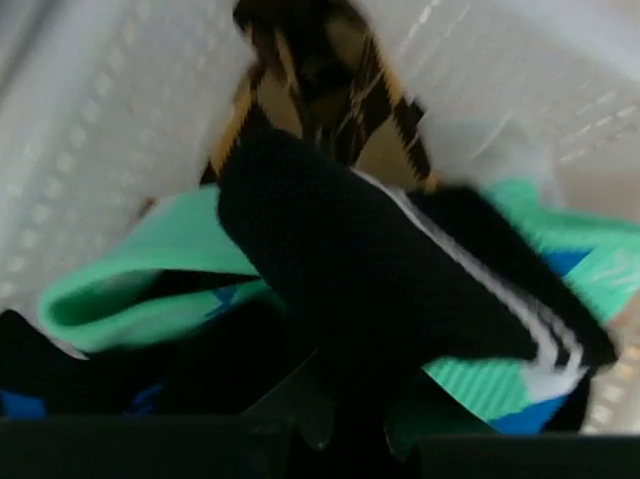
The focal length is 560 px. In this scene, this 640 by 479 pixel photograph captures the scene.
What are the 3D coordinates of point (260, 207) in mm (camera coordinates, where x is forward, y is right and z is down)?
(118, -12, -7)

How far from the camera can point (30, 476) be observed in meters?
0.033

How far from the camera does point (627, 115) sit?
22.3cm

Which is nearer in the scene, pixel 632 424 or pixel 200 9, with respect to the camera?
pixel 632 424

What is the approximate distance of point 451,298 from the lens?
0.101m

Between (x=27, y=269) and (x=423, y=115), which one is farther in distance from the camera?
(x=423, y=115)

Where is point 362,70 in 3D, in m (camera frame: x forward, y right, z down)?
(0.222, 0.017, -0.068)

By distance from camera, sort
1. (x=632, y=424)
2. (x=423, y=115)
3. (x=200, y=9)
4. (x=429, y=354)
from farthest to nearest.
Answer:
(x=423, y=115), (x=200, y=9), (x=632, y=424), (x=429, y=354)

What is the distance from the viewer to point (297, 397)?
8.8 cm

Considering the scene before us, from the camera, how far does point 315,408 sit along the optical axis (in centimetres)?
8.3

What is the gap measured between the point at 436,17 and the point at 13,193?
0.173m

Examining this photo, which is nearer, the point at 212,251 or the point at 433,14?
the point at 212,251

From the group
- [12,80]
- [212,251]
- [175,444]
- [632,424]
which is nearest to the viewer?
[175,444]

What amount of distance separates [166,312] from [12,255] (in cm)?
6.6

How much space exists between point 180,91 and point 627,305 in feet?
0.735

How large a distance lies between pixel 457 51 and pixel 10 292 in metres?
0.210

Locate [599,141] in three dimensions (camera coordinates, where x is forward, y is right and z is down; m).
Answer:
(0.248, 0.130, -0.046)

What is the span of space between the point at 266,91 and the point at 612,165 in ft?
0.538

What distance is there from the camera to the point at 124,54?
0.702 feet

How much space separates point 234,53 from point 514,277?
0.197m

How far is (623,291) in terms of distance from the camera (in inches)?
7.41

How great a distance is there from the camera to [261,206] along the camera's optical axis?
0.118 metres

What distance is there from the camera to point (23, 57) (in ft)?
1.018
